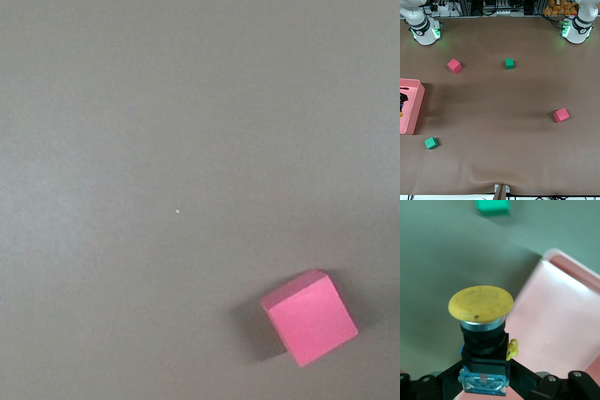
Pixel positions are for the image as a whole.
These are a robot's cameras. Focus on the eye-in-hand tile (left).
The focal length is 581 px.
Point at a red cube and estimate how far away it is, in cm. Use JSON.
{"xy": [309, 318], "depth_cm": 49.7}
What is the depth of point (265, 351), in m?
0.560
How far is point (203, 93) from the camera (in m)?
0.528
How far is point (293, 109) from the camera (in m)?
0.533
